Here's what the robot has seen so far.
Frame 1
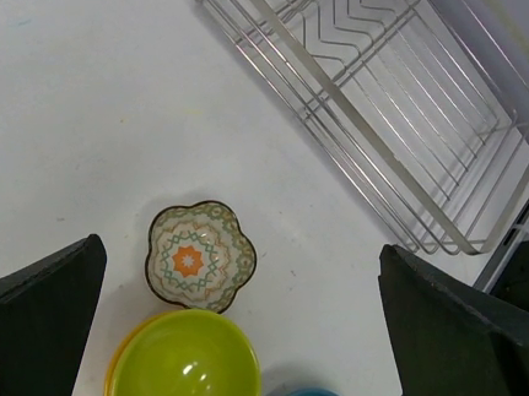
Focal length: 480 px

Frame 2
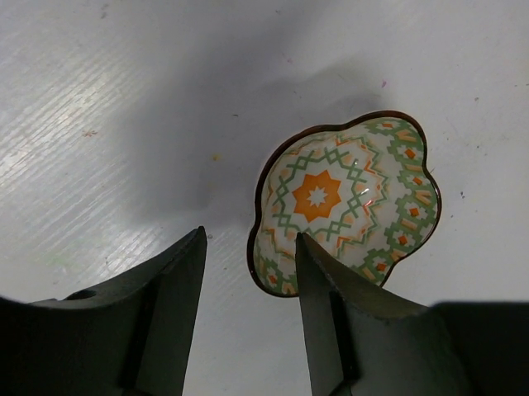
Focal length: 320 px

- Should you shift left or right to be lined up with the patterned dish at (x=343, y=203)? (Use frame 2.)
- Right
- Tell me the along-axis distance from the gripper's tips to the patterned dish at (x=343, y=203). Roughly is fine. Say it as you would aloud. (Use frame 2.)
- Thirty-three millimetres
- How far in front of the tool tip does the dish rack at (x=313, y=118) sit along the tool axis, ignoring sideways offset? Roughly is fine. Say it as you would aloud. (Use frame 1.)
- Three hundred thirty-five millimetres
